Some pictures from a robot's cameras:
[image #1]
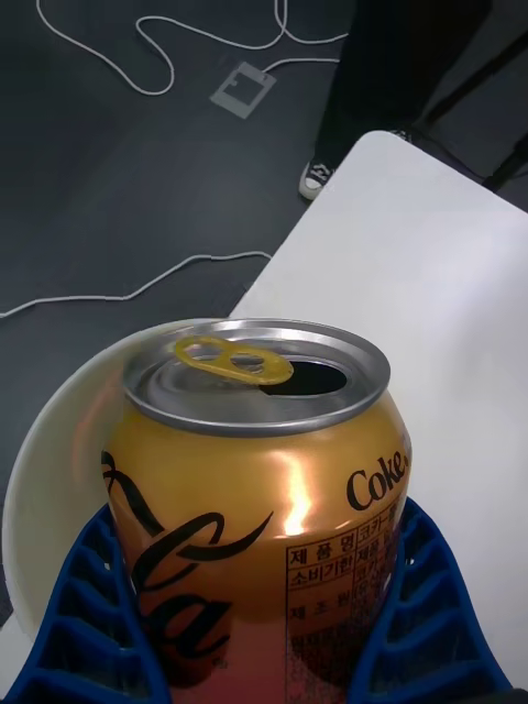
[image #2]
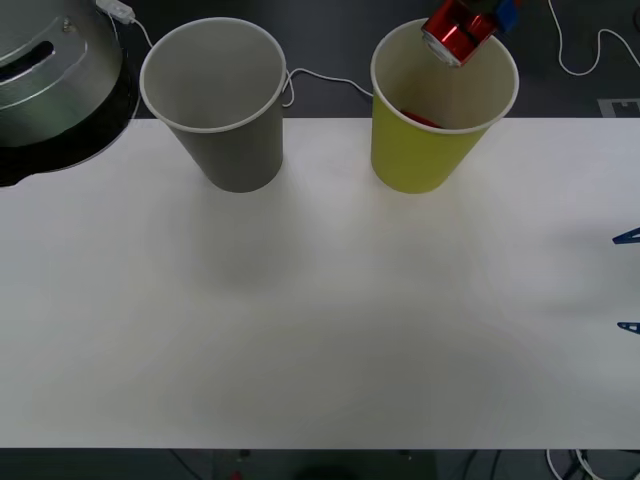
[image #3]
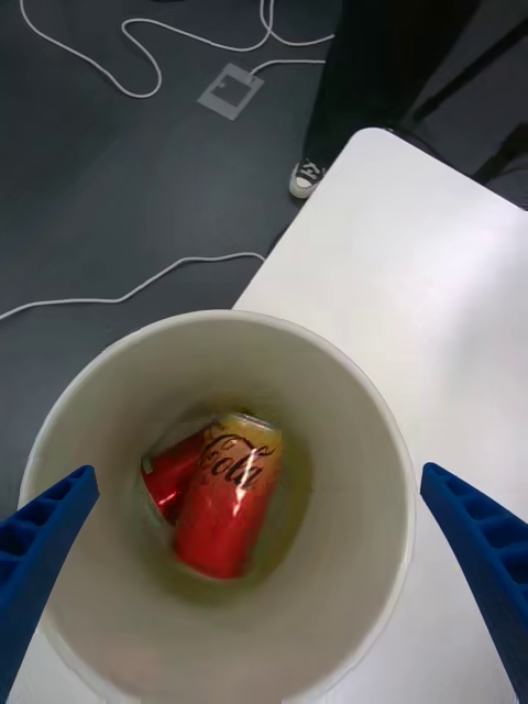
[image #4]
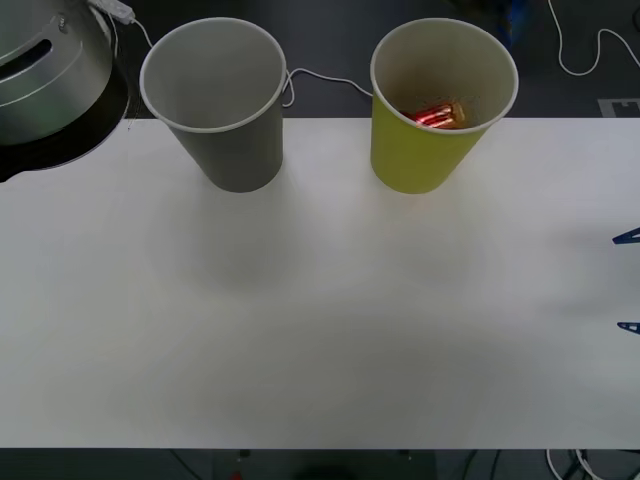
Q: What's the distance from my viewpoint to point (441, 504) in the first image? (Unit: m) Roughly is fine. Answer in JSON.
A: {"result_m": 0.5}
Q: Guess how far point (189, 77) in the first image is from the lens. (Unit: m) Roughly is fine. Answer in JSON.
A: {"result_m": 1.6}
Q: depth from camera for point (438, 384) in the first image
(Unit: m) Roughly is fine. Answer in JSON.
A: {"result_m": 0.5}
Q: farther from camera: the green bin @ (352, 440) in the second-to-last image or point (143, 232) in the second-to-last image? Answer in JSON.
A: {"result": "point (143, 232) in the second-to-last image"}
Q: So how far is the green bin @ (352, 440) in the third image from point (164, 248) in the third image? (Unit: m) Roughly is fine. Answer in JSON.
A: {"result_m": 1.2}
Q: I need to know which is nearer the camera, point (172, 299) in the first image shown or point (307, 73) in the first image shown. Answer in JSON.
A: {"result": "point (172, 299) in the first image shown"}
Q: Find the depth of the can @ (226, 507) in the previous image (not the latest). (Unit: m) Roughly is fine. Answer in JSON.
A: {"result_m": 0.4}
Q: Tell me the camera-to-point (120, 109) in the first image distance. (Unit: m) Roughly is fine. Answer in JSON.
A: {"result_m": 1.5}
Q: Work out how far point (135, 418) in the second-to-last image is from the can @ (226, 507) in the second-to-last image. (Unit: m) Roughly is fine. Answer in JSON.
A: {"result_m": 0.1}
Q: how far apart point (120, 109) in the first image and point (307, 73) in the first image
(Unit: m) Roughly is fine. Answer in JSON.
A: {"result_m": 0.7}
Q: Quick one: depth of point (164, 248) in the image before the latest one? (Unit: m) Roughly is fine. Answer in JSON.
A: {"result_m": 1.4}
